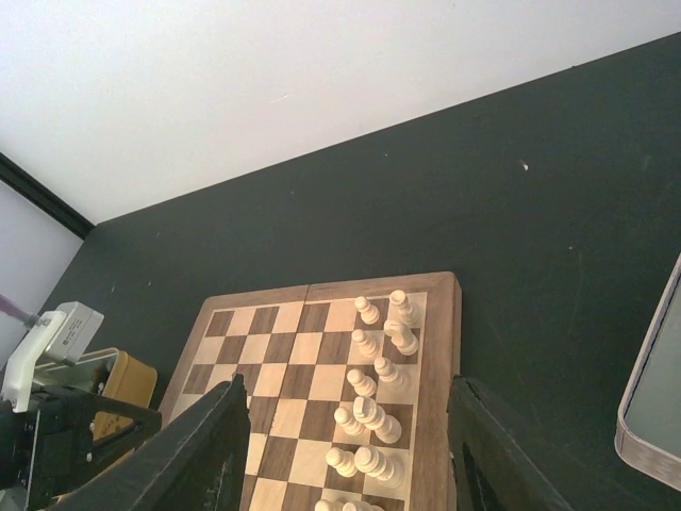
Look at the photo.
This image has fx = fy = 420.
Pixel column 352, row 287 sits 38.8 centimetres from the camera.
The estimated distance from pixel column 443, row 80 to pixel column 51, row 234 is 78.9 centimetres.
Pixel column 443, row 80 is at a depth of 54.0 centimetres.
